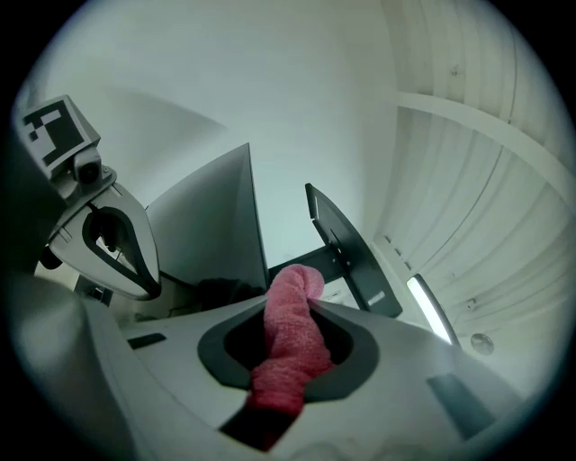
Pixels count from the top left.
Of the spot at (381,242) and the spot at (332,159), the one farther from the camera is the spot at (381,242).
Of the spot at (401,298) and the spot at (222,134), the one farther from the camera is the spot at (401,298).
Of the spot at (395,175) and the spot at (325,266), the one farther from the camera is the spot at (395,175).
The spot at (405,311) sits 152.9 centimetres from the camera.
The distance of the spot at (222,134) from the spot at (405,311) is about 293.0 centimetres.
